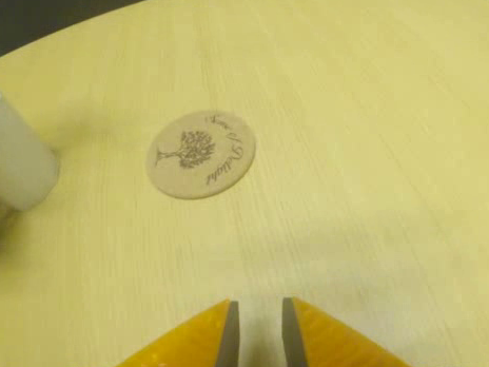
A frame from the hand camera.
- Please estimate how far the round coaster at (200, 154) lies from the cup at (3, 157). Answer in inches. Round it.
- 6 inches
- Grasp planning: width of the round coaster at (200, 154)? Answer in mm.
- 92 millimetres
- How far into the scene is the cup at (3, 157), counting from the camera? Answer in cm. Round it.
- 22 centimetres
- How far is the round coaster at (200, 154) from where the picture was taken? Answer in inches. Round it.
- 11 inches
